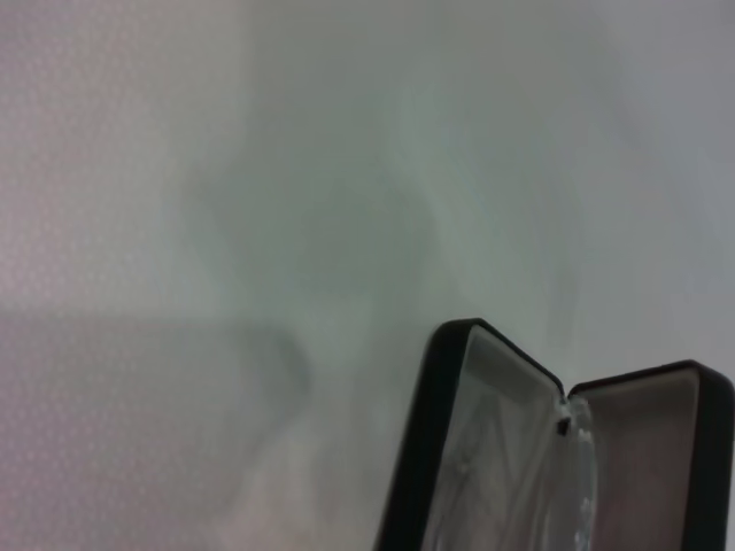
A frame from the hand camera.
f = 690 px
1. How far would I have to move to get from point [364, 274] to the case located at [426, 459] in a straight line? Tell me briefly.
Estimated: 57 mm.
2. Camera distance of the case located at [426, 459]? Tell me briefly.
It's roughly 204 mm from the lens.
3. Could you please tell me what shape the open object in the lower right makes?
Its two hinged halves spread apart to form a rough V shape.
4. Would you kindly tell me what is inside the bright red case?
The case is actually black on the outside rather than red, and there is something clear and shiny inside it.
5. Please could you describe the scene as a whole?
An open, dark-edged case with a greyish interior sits at the lower right, with something clear and shiny inside. The rest of the view is a pale, mostly empty surface with soft shadows and a slightly speckled, pinkish area on the left.
